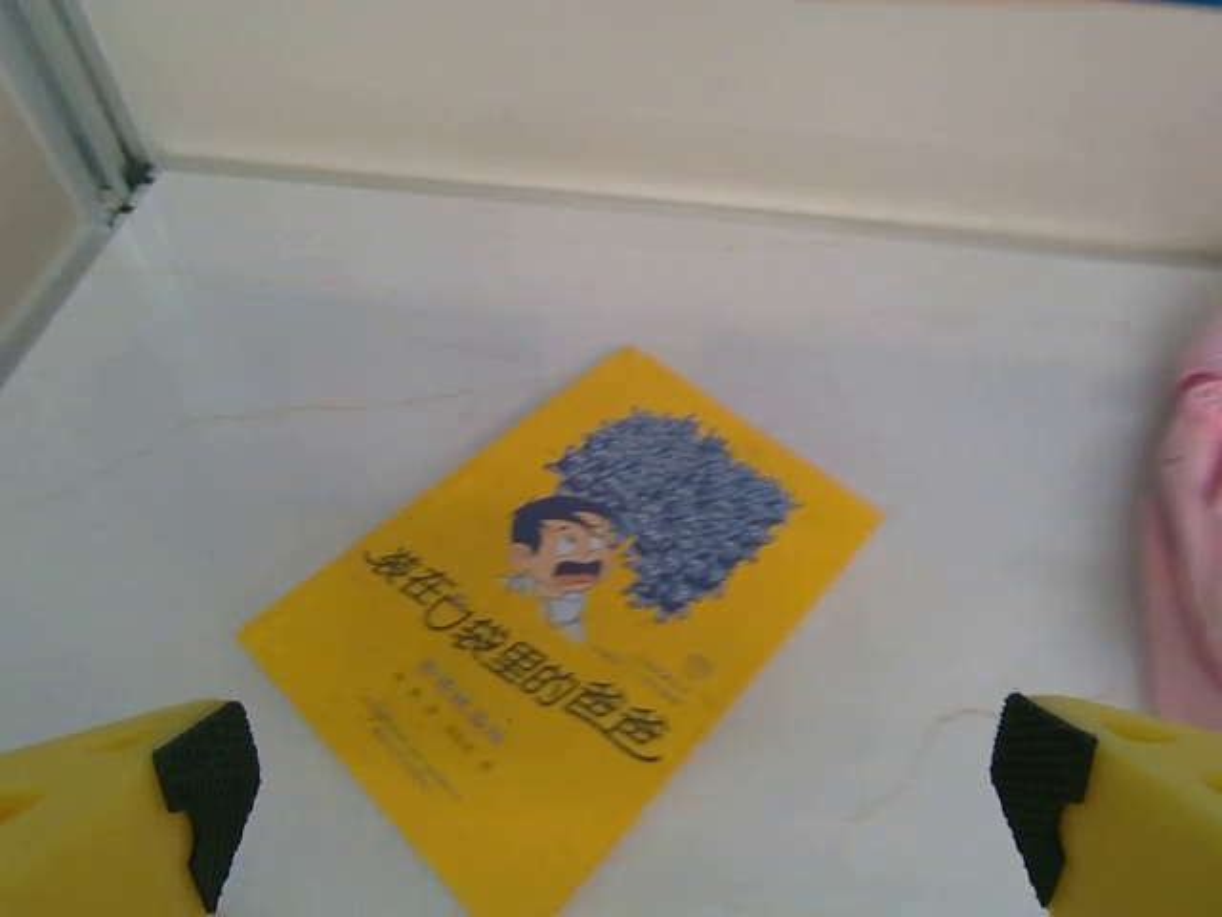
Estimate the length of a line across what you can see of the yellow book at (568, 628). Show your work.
True span: about 20.8 cm
Edges: (372, 794), (782, 448)
Span in pixels = sqrt((782 - 372)^2 + (794 - 448)^2) = 536 px
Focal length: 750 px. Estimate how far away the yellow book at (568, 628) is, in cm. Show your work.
Depth = focal length * true span / span in pixels = 750 * 20.8 / 536 = 29.1 cm
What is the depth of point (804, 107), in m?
0.431
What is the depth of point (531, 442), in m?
0.325
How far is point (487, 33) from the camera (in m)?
0.407
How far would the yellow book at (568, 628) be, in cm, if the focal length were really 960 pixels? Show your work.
Depth = focal length * true span / span in pixels = 960 * 20.8 / 536 = 37.3 cm
